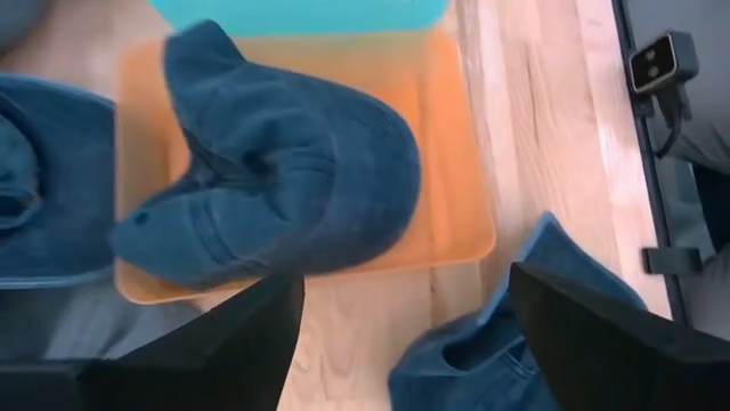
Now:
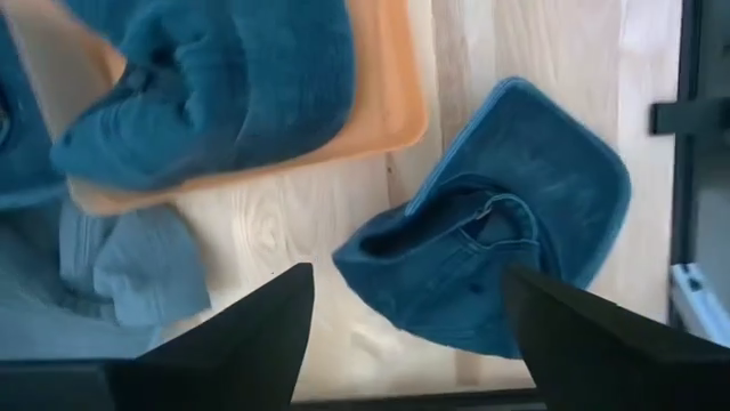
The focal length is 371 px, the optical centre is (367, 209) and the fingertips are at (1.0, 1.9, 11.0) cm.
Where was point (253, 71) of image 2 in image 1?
[340, 179]
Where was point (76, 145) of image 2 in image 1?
[152, 224]
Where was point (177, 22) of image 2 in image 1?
[291, 128]
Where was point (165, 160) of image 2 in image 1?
[249, 247]
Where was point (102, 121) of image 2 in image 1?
[190, 204]
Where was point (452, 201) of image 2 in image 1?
[504, 320]
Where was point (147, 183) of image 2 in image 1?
[216, 272]
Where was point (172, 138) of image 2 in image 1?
[263, 226]
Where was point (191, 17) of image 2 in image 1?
[304, 126]
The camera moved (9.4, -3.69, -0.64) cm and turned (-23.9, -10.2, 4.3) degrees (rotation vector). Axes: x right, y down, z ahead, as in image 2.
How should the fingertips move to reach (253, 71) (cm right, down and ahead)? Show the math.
Same point in image 1: (340, 179)
Lens distortion: small
With the camera's turn undone = (340, 179) rotated by (23.9, 10.2, -4.3) degrees = (399, 7)
Disparity in x = 399 - 253 = 146 px
Pixels from centre = 399 - 367 = 32 px
Depth = (focal length * move right - pixels from centre * move ahead) / disparity = (371 * 9.4 - 32 * (-0.64)) / 146 = (3487.4 - (-20.48)) / 146 = 3507.88 / 146 = 24.0 cm
Right of the camera = (x - centre x) * depth / focal length = (253 - 367) * 24.0 / 371 = -7.4 cm
Down from the camera = (y - centre y) * depth / focal length = (71 - 209) * 24.0 / 371 = -8.9 cm
Offset = (right, down, depth) - fingertips = (-7.4, -8.9, 24.0) - (1.0, 1.9, 11.0) = (-8.4, -10.8, 13.0) cm
Is that point where the fingertips would close? no
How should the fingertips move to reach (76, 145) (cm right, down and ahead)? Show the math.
Same point in image 1: (152, 224)
Lens distortion: small
With the camera's turn undone = (152, 224) rotated by (23.9, 10.2, -4.3) degrees = (219, 82)
Disparity in x = 219 - 76 = 143 px
Pixels from centre = 219 - 367 = -148 px
Depth = (focal length * move right - pixels from centre * move ahead) / disparity = (371 * 9.4 - (-148) * (-0.64)) / 143 = (3487.4 - 94.72) / 143 = 3392.68 / 143 = 23.7 cm
Right of the camera ≈ -18.8 cm
Down from the camera ≈ -4.2 cm
Offset = (right, down, depth) - fingertips = (-18.8, -4.2, 23.7) - (1.0, 1.9, 11.0) = (-19.8, -6.1, 12.7) cm
Is that point where the fingertips would close? no
